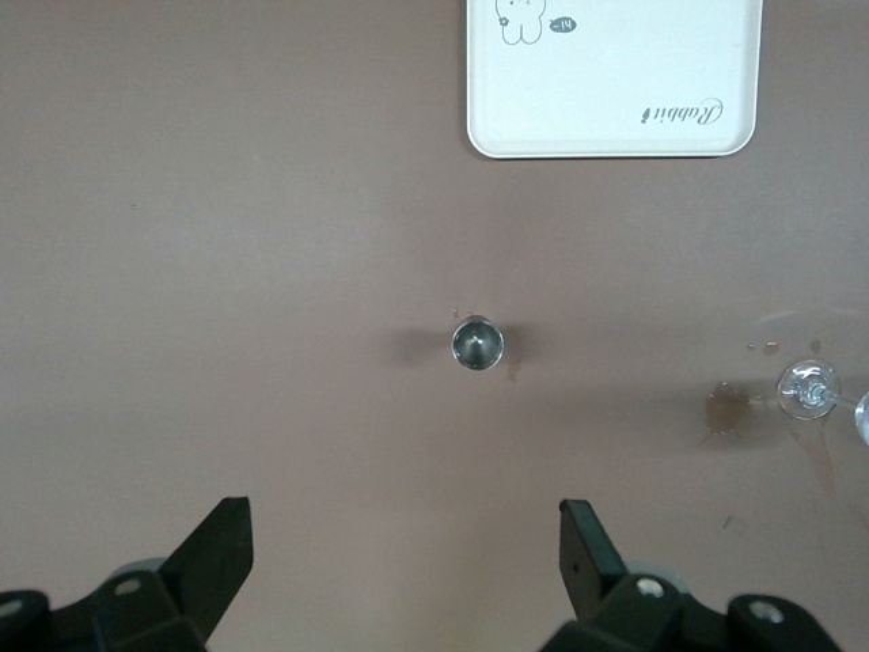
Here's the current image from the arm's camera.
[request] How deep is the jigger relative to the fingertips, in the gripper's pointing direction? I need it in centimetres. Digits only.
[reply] 40.2
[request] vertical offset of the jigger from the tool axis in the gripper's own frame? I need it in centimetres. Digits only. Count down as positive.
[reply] -1.4
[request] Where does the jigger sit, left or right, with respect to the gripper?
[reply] right
